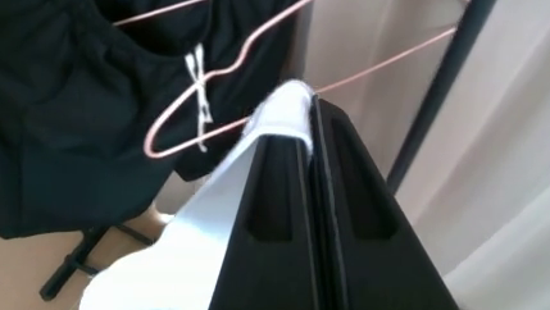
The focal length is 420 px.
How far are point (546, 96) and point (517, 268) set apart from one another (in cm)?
48.6

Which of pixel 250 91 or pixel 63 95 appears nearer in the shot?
pixel 63 95

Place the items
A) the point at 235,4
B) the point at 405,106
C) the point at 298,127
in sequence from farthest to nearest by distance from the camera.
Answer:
1. the point at 405,106
2. the point at 235,4
3. the point at 298,127

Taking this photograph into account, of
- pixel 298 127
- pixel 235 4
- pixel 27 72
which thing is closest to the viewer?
pixel 298 127

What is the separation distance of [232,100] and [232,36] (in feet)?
0.348

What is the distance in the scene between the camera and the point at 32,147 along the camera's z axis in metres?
0.595

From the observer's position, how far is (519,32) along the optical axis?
59.9cm

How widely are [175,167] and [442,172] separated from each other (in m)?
0.559

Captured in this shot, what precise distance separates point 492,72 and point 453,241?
0.466 metres

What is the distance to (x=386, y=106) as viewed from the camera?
783 millimetres

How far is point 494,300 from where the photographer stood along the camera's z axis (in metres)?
1.078

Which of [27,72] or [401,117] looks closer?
[27,72]

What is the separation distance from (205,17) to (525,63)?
1.631ft

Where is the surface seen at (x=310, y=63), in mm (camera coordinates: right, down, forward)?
(66, -169, 757)

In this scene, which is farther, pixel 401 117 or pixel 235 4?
pixel 401 117

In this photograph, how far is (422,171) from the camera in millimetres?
884

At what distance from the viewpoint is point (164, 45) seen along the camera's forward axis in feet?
1.947

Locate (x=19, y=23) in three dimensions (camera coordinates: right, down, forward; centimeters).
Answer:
(-29.2, -15.0, 46.4)

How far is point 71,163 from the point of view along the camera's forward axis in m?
0.637

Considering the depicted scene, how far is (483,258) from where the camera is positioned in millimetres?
972

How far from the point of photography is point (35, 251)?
4.471ft

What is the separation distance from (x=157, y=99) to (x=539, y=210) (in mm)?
726

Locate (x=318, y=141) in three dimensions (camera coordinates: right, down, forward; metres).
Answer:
(0.012, -0.004, 0.114)
